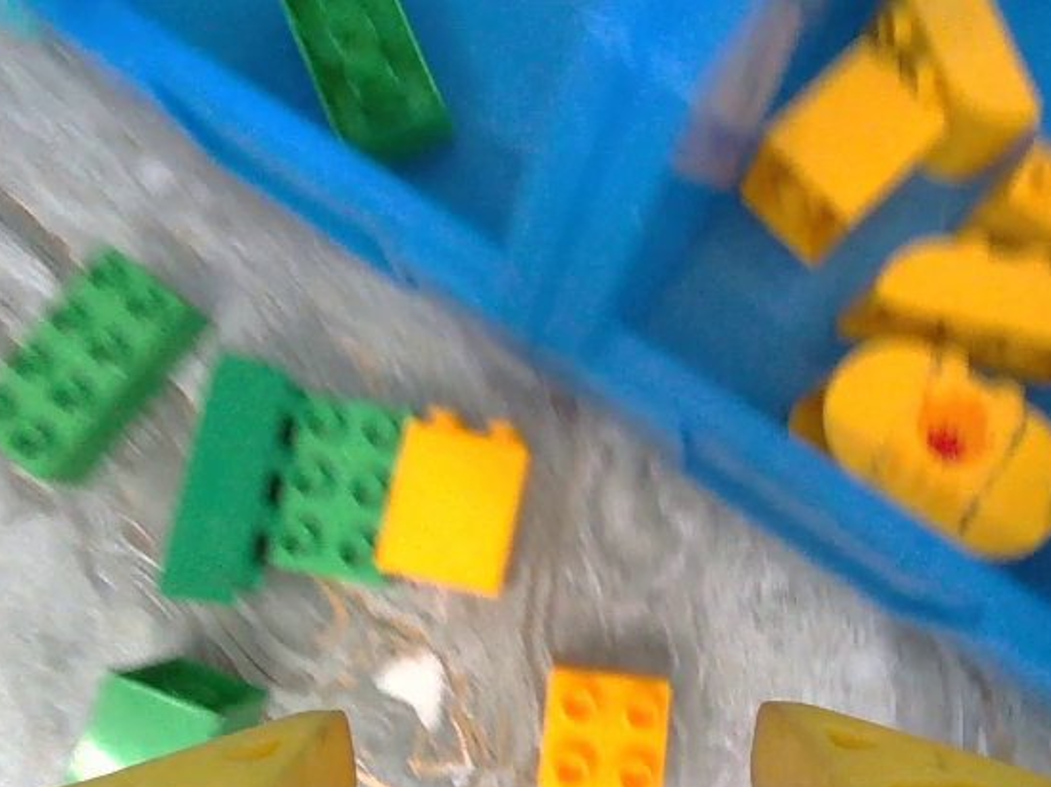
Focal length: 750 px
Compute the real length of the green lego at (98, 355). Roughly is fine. Along its longest axis, the green lego at (98, 355) measures 6cm.
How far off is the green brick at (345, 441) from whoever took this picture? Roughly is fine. The z-distance from the camera to the green brick at (345, 441) is 20cm.
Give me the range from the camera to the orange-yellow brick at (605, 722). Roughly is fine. From the viewpoint of this photo, the orange-yellow brick at (605, 722) is 19cm away.
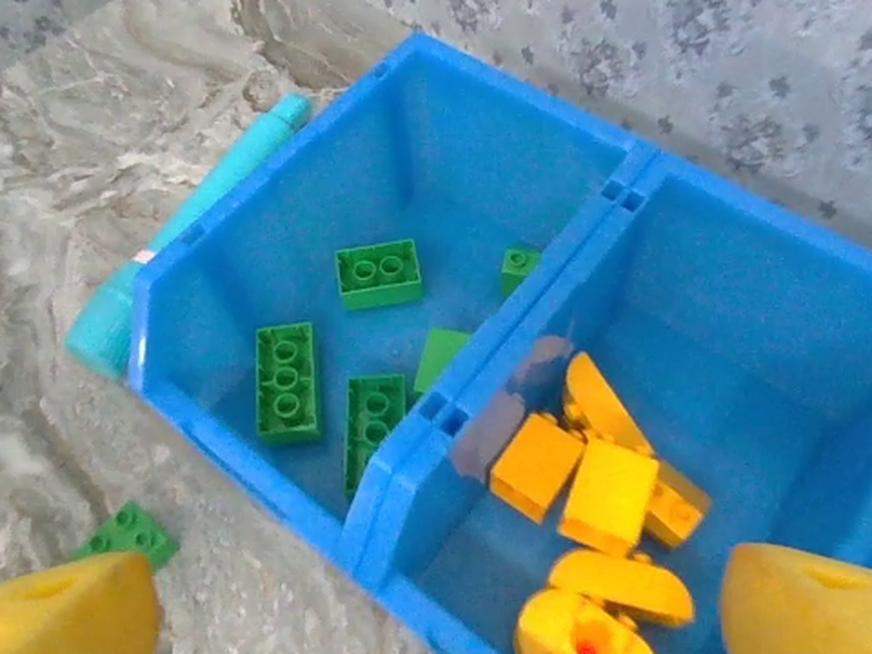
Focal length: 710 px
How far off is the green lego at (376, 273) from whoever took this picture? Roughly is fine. The z-distance from the camera to the green lego at (376, 273) is 42cm.
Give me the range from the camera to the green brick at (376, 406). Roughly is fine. From the viewpoint of this photo, the green brick at (376, 406) is 38cm away.
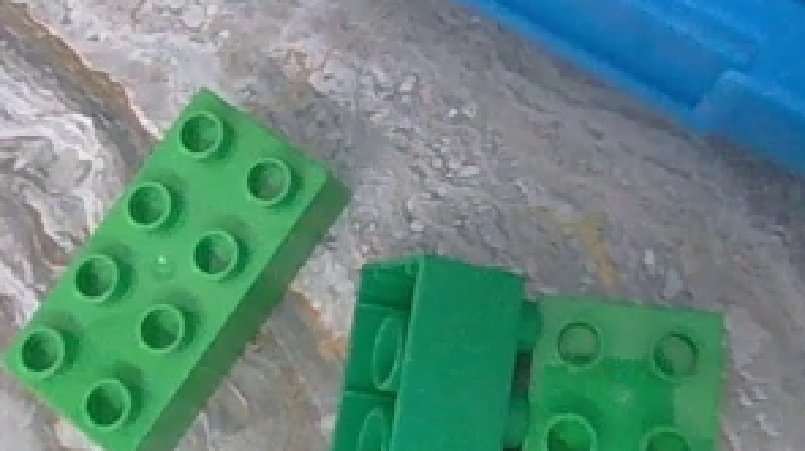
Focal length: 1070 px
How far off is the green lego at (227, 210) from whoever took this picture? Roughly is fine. The z-distance from the camera to the green lego at (227, 210) is 20cm.
